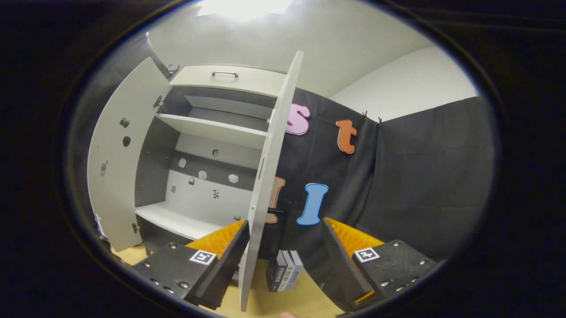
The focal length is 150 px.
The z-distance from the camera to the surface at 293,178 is 84.9 cm.
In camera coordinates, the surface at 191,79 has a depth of 39.3 cm.
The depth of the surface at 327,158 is 89.2 cm.
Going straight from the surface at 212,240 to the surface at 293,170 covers 77.1 cm.
